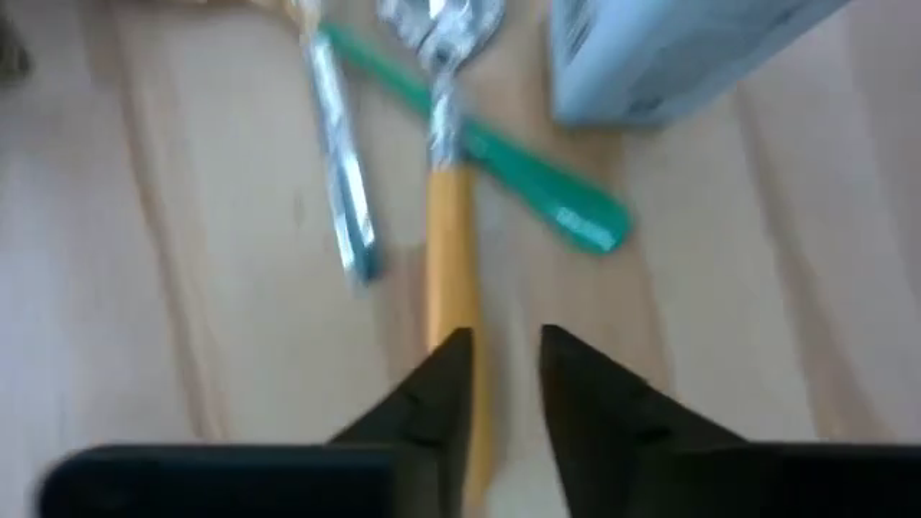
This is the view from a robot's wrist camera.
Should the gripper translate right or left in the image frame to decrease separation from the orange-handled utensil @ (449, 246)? Left
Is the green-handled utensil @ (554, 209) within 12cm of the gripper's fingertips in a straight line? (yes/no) Yes
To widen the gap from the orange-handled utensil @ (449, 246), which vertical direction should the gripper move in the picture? Down
